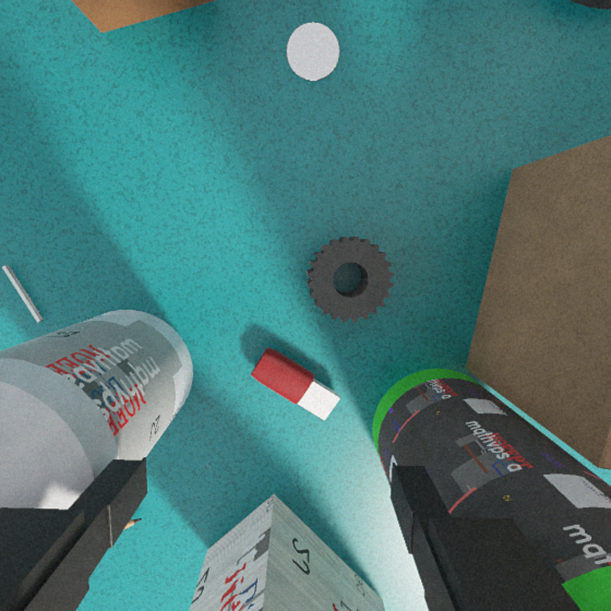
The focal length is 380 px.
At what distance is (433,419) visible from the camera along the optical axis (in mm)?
160

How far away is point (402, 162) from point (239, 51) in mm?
93

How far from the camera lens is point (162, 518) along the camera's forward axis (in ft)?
0.719

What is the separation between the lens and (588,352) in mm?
125

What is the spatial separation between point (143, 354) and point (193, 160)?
97 millimetres

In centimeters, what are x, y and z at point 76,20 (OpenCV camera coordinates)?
(-10.6, -13.3, 17.7)

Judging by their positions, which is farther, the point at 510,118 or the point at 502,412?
the point at 510,118

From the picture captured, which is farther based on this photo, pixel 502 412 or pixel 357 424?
pixel 357 424

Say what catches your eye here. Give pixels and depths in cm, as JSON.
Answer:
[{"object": "plug", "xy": [294, 383], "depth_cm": 19.3}, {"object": "coin", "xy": [312, 51], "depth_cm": 17.9}, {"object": "bottle", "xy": [85, 404], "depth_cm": 11.4}, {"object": "gear", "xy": [367, 286], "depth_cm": 17.8}]

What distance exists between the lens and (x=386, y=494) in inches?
8.63

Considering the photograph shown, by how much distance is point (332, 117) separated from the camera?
0.186 meters

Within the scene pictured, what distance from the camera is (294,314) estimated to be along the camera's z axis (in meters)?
0.201

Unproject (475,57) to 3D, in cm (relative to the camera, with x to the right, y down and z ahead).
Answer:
(8.1, -11.9, 18.3)

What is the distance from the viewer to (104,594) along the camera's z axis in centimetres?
22.6

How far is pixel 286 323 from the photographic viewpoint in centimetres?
20.2

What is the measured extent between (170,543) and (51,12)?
0.921ft

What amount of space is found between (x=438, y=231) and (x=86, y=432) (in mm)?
173

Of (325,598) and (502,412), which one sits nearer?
(502,412)
